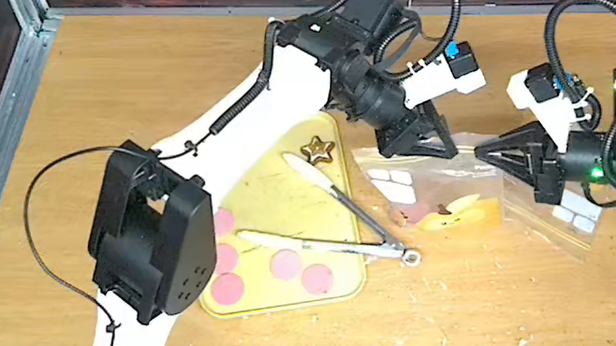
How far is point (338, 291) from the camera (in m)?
0.901
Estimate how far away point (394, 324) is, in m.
0.875
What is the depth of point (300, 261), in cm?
93.0
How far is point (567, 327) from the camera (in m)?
0.875
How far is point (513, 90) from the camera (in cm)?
73.3
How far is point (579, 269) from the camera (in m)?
0.922
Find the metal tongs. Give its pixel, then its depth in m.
(383, 246), 0.911 m
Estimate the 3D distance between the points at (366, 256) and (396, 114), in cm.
25.5
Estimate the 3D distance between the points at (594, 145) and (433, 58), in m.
0.194
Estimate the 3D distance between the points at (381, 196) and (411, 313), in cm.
15.8
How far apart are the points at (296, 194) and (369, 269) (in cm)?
15.5
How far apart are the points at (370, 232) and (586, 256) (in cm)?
29.5
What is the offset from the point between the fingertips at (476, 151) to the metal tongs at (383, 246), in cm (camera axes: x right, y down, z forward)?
-10.4, 13.7, 9.4
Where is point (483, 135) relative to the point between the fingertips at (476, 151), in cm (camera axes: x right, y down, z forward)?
0.3, -2.1, -2.1
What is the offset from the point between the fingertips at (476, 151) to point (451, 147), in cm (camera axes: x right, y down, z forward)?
-3.2, -0.6, -1.3
